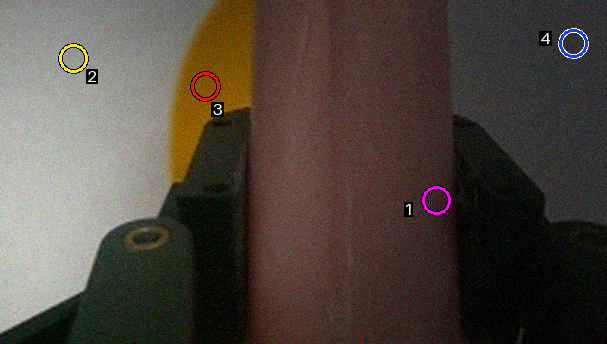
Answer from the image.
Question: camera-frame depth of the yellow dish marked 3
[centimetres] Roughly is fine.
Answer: 15

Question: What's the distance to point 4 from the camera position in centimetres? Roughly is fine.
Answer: 20

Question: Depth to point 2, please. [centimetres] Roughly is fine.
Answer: 19

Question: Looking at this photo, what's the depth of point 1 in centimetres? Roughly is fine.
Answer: 7

